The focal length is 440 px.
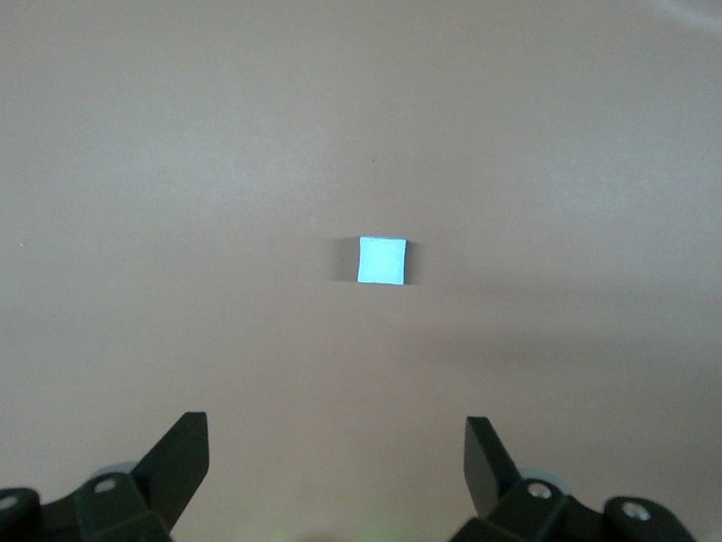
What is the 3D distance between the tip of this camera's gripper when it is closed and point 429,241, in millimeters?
490

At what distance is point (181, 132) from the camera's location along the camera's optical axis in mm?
617

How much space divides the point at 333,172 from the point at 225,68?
208mm

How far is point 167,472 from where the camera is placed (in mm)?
119

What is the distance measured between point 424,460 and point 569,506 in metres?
0.61

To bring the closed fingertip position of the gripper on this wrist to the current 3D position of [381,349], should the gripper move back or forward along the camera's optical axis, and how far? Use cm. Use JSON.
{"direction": "forward", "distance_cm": 48.4}

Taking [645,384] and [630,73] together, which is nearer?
[630,73]

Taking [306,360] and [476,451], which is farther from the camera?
[306,360]

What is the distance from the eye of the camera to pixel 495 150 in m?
0.61

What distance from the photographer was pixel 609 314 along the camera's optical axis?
63.6 cm

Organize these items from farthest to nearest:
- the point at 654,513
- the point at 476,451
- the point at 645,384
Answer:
1. the point at 645,384
2. the point at 476,451
3. the point at 654,513

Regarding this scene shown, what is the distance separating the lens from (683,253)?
62.4 centimetres

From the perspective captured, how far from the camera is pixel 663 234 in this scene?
24.49 inches

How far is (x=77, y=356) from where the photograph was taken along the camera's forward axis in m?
0.66

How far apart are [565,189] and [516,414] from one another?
340 millimetres

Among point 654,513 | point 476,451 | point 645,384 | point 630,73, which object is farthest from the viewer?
point 645,384

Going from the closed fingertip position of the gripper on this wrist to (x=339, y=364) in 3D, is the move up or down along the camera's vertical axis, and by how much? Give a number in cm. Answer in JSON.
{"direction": "down", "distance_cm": 6.9}

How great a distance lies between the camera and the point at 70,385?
0.66 m

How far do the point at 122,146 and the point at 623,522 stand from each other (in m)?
0.70

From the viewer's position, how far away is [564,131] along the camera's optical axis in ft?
2.00

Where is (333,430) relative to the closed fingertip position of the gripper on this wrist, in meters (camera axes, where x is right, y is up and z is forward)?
(-0.037, -0.173, 0.500)

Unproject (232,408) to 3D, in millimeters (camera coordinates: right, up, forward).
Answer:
(-200, -201, 662)

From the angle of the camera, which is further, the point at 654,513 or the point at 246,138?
the point at 246,138

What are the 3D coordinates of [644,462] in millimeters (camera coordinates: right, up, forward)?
(427, -284, 660)

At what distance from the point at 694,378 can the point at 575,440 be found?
0.20 m

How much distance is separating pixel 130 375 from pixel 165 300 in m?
0.13

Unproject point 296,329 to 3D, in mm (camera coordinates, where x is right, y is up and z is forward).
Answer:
(-101, -79, 647)
